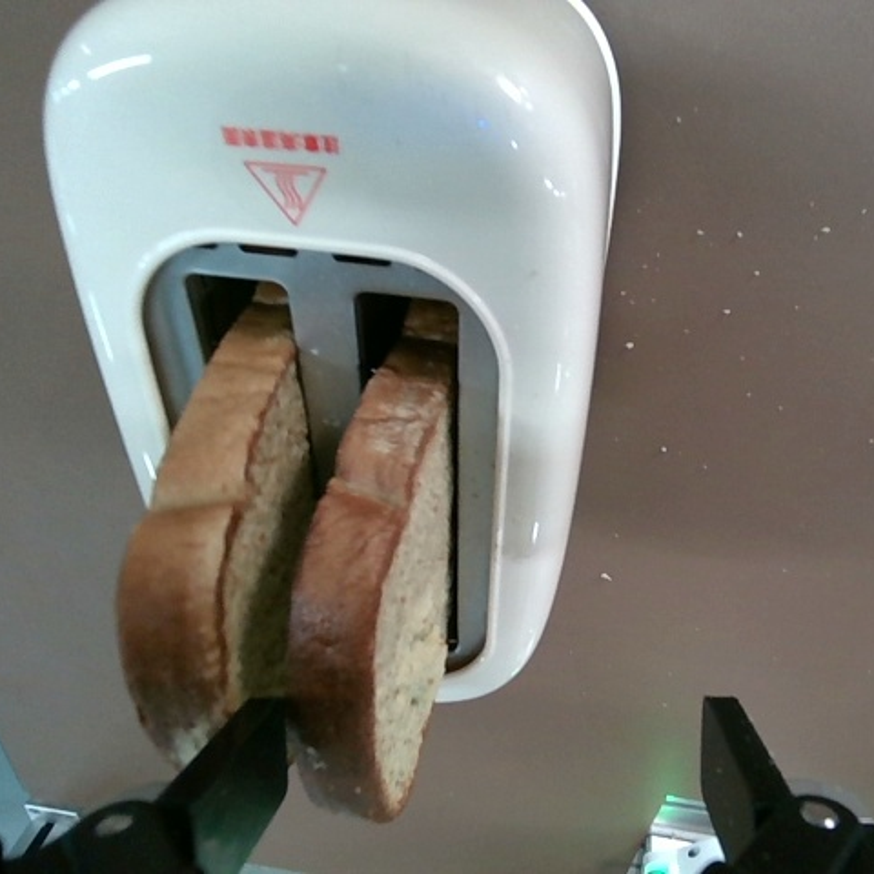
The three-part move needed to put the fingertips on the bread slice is 22 millimetres left, 36 millimetres up and 17 millimetres back.
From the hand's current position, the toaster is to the left.
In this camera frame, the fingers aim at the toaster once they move up.
